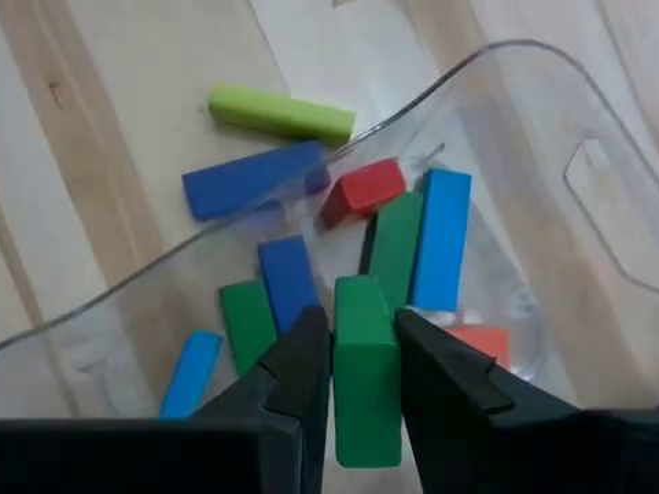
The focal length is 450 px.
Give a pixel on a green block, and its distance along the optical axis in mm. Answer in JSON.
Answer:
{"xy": [364, 398], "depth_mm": 95}

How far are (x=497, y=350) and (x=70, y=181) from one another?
0.251 metres

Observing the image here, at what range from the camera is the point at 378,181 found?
18.0cm

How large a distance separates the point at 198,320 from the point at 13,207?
0.382ft

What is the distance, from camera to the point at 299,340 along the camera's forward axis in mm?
84

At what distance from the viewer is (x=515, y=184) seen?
0.879 ft

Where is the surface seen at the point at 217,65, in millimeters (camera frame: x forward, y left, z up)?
(252, 64, 103)

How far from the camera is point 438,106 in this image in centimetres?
26.5

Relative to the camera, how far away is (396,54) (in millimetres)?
263

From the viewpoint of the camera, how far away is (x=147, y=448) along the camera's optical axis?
35 millimetres

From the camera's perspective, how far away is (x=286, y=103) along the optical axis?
9.16 inches

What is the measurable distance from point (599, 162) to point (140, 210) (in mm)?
272

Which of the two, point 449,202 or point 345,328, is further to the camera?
point 449,202

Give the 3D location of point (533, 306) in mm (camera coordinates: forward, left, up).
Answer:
(265, -120, -35)

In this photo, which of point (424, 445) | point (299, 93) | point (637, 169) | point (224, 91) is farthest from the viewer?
point (637, 169)

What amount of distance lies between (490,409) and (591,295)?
0.815ft

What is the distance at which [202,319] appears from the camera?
24.4cm

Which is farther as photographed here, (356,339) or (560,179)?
(560,179)
